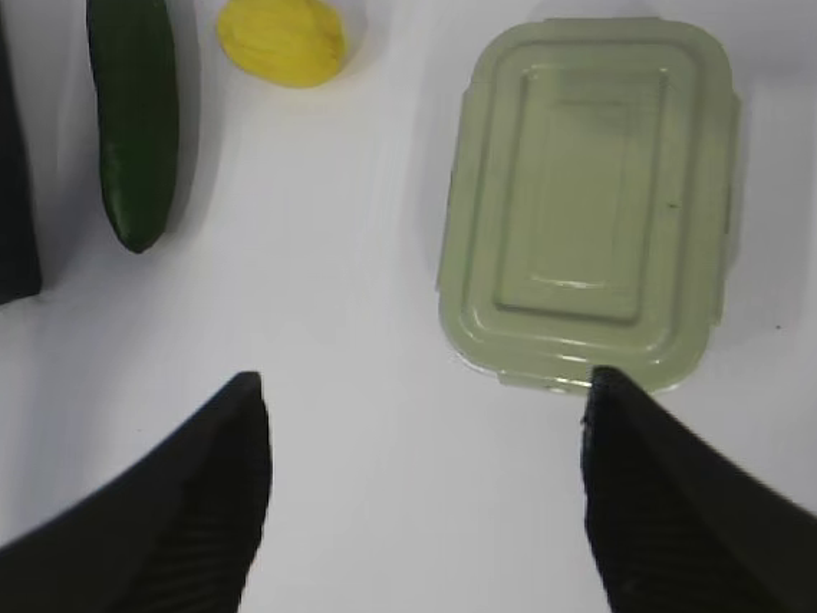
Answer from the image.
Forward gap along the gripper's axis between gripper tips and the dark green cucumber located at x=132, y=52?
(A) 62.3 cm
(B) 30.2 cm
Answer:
B
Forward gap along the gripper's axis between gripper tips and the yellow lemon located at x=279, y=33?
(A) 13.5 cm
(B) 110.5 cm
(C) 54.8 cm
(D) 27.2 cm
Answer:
D
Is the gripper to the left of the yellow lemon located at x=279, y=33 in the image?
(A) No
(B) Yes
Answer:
A
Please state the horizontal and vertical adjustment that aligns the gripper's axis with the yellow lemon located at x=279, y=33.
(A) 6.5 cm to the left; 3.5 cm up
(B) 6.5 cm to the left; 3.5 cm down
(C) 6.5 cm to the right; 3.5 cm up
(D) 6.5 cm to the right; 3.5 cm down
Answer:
A
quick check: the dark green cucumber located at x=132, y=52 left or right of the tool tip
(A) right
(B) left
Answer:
B
